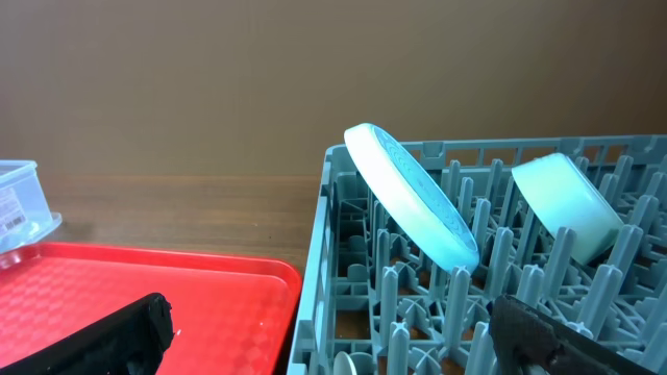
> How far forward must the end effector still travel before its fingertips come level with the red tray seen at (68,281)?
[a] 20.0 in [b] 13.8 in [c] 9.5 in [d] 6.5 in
[c] 9.5 in
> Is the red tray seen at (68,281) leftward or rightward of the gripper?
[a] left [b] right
[a] left
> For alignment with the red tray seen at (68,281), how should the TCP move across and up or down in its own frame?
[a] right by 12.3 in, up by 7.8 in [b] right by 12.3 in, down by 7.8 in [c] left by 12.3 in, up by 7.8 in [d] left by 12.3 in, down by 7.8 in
[d] left by 12.3 in, down by 7.8 in
